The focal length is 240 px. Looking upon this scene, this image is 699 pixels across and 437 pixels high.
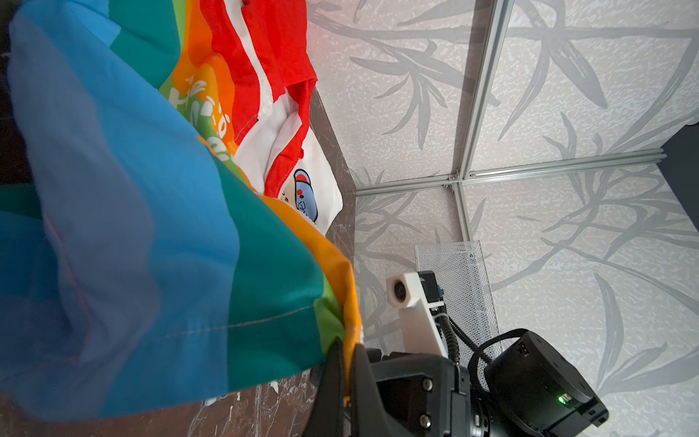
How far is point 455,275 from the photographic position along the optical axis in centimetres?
73.3

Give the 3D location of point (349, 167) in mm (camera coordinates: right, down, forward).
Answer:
(4, -168, 883)

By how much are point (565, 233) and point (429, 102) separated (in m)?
0.562

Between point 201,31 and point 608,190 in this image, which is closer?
point 201,31

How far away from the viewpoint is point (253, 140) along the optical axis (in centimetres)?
32.9

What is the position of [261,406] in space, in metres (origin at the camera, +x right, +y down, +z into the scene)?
(-0.105, 0.216, 0.300)

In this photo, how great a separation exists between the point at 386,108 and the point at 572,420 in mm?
647

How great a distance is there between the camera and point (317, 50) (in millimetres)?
543

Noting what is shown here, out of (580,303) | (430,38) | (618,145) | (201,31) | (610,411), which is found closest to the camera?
(201,31)

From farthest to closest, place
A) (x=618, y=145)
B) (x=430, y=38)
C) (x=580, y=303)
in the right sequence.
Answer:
(x=618, y=145) → (x=580, y=303) → (x=430, y=38)

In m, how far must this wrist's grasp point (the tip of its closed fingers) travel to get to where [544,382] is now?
0.184

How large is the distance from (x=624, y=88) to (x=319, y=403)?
36.44 inches

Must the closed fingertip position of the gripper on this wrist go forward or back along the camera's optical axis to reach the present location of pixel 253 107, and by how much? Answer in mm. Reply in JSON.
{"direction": "forward", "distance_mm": 158}

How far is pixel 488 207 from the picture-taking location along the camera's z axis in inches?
33.13

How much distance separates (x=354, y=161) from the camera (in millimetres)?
852

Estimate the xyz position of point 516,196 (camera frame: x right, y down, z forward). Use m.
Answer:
(0.570, -0.068, 0.833)

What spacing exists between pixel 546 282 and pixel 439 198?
1.272 feet

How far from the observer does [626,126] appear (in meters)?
0.687

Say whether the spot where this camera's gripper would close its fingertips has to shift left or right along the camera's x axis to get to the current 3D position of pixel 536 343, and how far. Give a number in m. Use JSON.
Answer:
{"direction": "right", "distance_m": 0.150}

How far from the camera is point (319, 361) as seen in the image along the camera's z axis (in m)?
0.099

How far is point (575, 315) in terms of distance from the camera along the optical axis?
657mm

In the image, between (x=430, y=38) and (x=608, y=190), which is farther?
(x=608, y=190)

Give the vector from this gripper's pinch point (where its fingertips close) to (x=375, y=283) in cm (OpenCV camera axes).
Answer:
(9.4, 15.7, 73.0)

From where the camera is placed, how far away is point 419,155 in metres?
0.821

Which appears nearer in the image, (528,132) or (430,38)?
(430,38)

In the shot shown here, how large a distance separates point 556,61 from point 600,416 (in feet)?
2.152

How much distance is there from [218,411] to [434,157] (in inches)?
31.65
